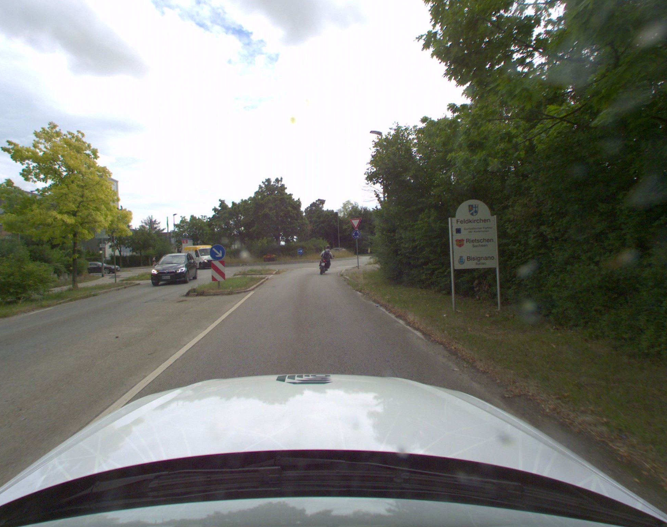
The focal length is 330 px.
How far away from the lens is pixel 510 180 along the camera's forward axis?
322 inches

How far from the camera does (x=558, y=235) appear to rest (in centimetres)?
675

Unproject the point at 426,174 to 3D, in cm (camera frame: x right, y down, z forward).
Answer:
(279, -273, 1045)

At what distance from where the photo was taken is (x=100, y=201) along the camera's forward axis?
42.4ft

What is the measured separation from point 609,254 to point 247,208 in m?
33.9

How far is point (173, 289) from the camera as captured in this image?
14.3 meters

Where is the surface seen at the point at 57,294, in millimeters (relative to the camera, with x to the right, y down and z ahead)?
(-10416, 1163, 11478)

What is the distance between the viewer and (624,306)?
5298mm

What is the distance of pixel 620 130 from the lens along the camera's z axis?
4737 millimetres

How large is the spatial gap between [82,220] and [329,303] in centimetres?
1237

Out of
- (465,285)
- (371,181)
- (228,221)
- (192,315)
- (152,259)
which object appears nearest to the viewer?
(192,315)

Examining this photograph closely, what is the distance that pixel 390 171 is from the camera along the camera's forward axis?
11036 mm

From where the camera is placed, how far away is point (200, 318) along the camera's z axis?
287 inches

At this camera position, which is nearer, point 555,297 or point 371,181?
point 555,297

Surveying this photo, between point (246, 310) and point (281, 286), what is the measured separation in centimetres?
572

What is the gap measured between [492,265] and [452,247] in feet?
3.29

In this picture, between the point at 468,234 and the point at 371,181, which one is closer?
the point at 468,234

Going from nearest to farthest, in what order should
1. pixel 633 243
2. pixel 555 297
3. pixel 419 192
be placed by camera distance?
pixel 633 243 → pixel 555 297 → pixel 419 192

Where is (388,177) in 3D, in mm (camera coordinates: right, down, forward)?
(1770, -2880, 11313)

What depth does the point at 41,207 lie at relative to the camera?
1222cm

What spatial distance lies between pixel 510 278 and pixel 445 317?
2551 millimetres

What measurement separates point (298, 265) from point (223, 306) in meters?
22.4

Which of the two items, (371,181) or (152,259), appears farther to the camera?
(152,259)
